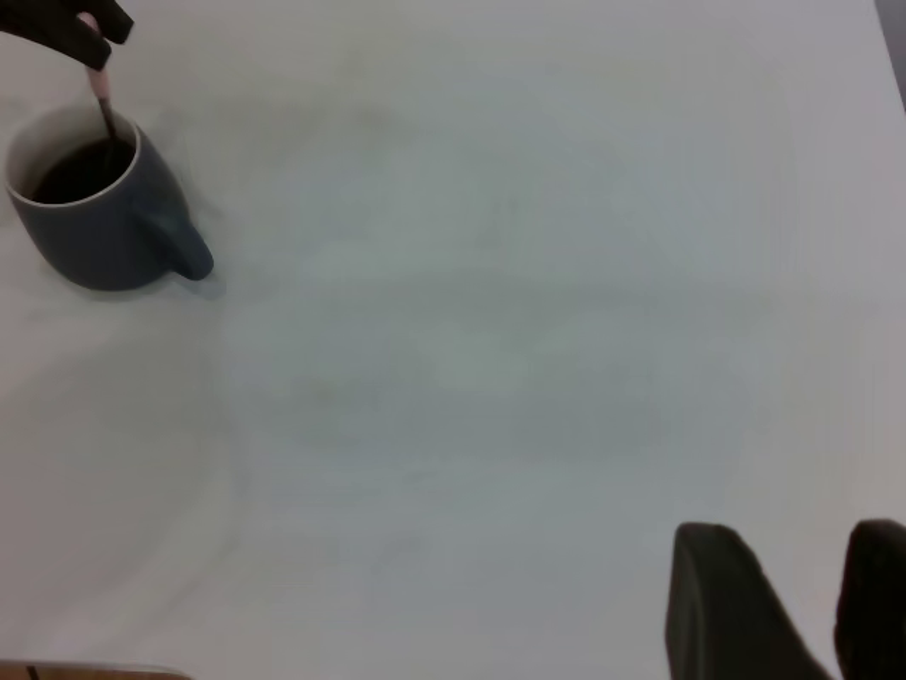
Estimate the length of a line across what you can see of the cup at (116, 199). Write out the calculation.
Physical span: about 9.1 cm
Opposite edges: (33, 241), (171, 172)
Span in the image = sqrt((171 - 33)^2 + (241 - 172)^2) = 154 px
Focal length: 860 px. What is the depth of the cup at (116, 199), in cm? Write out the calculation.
Depth = focal length * physical span / span in the image = 860 * 9.1 / 154 = 50.8 cm
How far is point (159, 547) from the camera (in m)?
0.486
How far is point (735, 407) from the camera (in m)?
0.526
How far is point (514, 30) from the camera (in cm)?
68.6
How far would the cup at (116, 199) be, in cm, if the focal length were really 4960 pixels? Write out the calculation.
Depth = focal length * physical span / span in the image = 4960 * 9.1 / 154 = 293.1 cm
